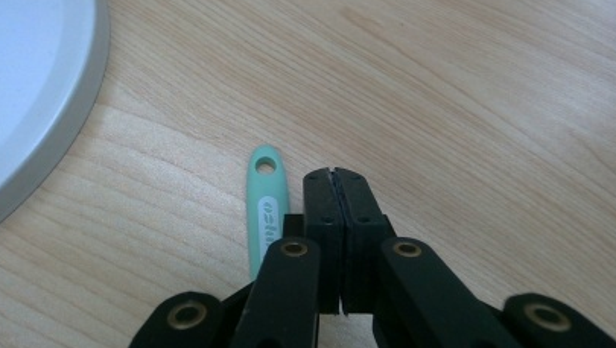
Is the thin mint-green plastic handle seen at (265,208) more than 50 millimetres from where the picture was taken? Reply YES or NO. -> YES
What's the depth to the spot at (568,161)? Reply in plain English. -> It's about 143 millimetres away.
